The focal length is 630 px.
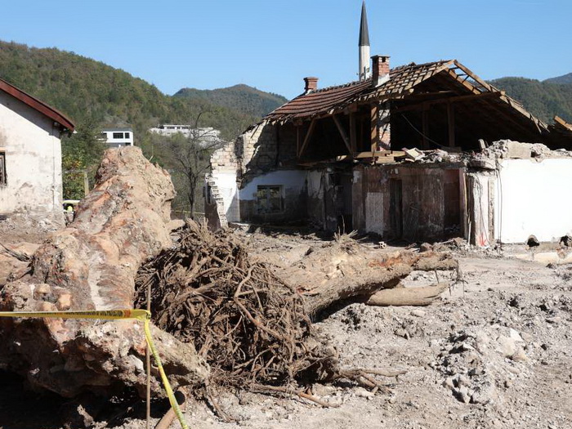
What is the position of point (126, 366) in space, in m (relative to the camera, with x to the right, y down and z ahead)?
(-1.25, 1.19, 4.95)

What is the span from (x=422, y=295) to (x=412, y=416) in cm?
343

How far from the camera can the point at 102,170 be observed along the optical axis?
8875mm

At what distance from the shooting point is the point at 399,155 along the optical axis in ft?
61.4

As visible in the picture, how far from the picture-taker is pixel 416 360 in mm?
7211

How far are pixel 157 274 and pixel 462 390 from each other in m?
3.32

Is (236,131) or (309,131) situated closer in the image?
(309,131)

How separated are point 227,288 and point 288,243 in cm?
1211

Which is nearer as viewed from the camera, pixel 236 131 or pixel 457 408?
pixel 457 408

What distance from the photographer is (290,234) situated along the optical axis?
70.5 feet

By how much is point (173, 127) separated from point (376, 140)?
56.9 m

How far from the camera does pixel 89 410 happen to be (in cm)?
547

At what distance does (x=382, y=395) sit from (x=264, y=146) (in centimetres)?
1823

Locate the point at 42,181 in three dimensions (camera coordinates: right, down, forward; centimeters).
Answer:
(-701, -94, 1809)

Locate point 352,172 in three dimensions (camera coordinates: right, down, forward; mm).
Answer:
(2175, -1361, 20562)

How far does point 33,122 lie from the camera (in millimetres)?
18016

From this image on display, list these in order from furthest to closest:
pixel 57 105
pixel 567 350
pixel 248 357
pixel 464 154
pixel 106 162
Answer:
pixel 57 105, pixel 464 154, pixel 106 162, pixel 567 350, pixel 248 357

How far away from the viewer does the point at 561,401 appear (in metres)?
6.13

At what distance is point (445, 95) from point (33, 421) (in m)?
16.7

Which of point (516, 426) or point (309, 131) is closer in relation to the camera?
point (516, 426)

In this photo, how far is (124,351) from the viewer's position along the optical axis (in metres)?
4.89

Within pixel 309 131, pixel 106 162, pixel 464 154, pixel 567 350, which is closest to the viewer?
pixel 567 350

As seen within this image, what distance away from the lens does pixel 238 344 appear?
6074 millimetres
